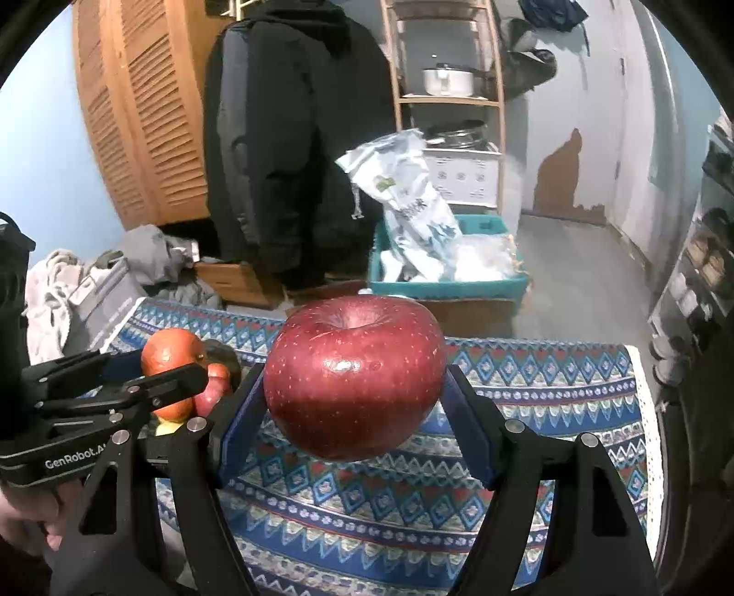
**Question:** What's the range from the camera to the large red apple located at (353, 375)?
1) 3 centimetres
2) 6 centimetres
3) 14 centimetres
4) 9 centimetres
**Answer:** 4) 9 centimetres

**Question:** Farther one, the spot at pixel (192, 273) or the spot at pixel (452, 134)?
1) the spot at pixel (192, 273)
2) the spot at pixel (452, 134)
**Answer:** 1) the spot at pixel (192, 273)

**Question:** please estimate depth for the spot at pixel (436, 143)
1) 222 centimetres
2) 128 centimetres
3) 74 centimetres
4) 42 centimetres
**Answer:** 3) 74 centimetres

